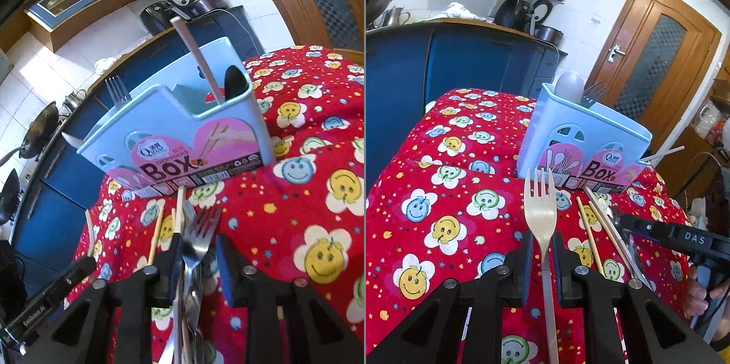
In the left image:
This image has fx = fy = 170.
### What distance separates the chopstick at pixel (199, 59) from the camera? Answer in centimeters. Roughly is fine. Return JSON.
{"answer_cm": 7}

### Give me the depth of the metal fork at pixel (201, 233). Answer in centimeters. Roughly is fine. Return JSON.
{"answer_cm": 13}

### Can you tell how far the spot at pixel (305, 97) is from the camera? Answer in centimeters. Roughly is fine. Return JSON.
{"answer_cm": 15}

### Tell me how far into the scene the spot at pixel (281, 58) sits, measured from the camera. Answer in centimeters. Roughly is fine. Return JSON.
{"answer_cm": 24}

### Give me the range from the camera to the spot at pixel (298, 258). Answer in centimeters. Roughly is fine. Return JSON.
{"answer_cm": 8}

